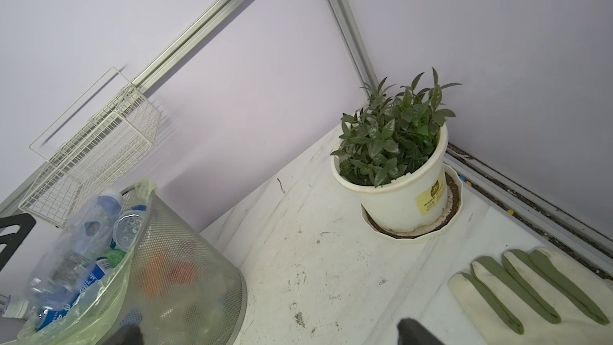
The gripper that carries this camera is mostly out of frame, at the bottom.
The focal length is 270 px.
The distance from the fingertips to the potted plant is 32.3cm.
